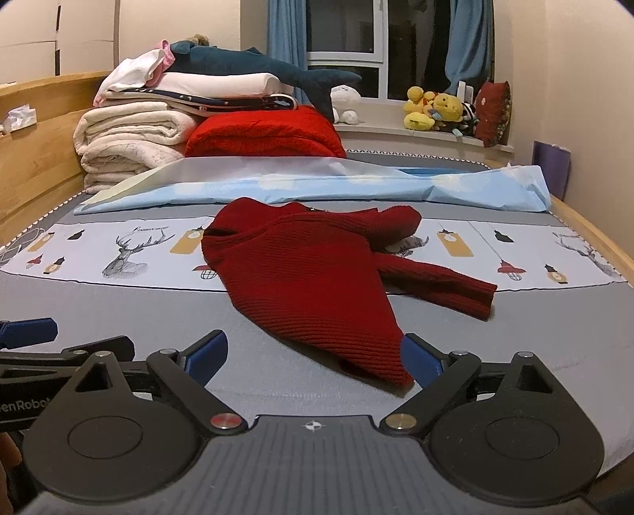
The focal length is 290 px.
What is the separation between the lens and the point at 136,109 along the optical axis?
89.0 cm

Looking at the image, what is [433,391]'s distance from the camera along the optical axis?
68 millimetres

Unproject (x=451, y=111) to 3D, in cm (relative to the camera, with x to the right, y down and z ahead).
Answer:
(72.2, -82.5, 129.1)

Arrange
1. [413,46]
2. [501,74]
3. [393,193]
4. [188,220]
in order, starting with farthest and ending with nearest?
[413,46], [501,74], [393,193], [188,220]

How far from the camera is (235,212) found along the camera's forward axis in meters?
0.641

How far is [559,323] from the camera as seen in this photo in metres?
0.383

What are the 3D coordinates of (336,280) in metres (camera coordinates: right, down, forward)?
(0.030, 0.019, 0.423)

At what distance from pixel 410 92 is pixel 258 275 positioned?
1.502 meters

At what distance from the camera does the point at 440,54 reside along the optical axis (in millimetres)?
1656

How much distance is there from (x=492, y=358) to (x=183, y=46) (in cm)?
141.8

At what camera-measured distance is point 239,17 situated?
105.7 cm

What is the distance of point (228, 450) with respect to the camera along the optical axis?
0.157 ft

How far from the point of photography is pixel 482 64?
56.82 inches

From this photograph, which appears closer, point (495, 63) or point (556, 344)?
point (556, 344)

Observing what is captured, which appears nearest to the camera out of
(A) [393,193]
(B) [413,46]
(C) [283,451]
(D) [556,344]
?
(C) [283,451]

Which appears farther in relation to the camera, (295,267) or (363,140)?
(363,140)

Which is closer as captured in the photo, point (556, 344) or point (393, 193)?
point (556, 344)

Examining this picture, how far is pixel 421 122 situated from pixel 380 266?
1.194 m

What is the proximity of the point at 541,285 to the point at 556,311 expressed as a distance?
83 mm

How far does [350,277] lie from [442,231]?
1.214 ft

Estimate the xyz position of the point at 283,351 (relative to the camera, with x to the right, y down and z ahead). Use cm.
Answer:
(-4.1, 11.0, 37.8)

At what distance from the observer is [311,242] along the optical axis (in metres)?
0.475

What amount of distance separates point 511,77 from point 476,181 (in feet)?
2.882
